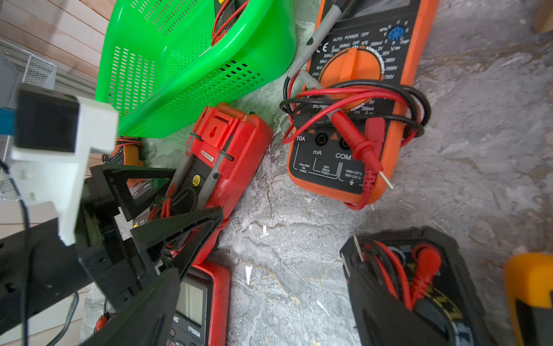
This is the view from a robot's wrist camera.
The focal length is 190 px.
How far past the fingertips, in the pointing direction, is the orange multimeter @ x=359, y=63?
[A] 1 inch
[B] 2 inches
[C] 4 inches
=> C
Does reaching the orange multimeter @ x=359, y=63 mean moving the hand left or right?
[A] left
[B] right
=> B
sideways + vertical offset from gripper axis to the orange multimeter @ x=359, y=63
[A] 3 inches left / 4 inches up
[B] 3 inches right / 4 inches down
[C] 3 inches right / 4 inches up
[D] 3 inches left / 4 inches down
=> C
